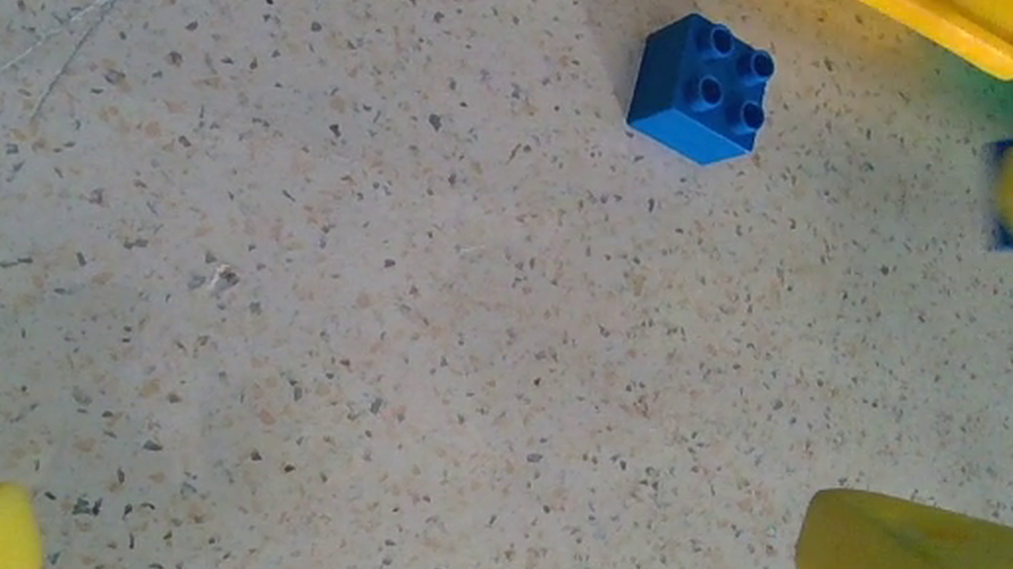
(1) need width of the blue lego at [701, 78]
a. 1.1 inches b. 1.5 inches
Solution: b
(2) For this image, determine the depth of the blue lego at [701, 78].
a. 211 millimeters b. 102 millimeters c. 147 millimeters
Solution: a
